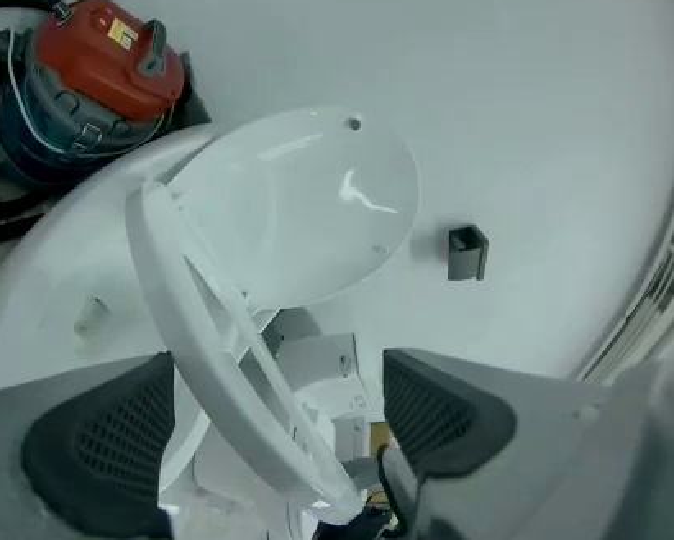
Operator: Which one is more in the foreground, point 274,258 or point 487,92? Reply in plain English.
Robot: Point 274,258, by the look of it.
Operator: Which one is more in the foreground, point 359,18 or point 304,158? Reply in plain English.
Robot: Point 304,158, by the look of it.
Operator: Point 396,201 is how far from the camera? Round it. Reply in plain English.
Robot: 45 centimeters, roughly.
